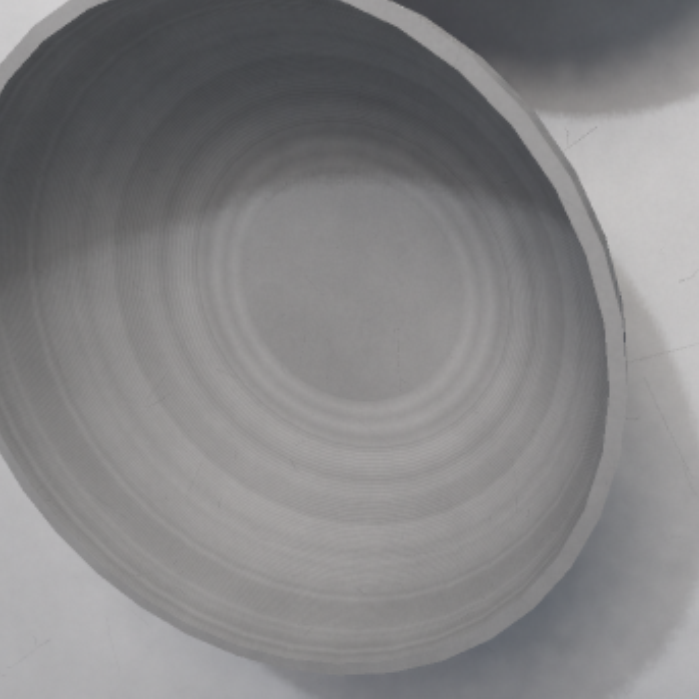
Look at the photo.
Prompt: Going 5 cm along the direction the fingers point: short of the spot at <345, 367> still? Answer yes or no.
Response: Yes

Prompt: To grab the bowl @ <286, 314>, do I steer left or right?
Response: left

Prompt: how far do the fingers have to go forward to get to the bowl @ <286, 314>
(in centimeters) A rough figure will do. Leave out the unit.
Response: 11

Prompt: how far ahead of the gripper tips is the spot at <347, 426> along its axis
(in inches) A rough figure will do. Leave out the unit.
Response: 4

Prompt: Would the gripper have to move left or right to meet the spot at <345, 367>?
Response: left

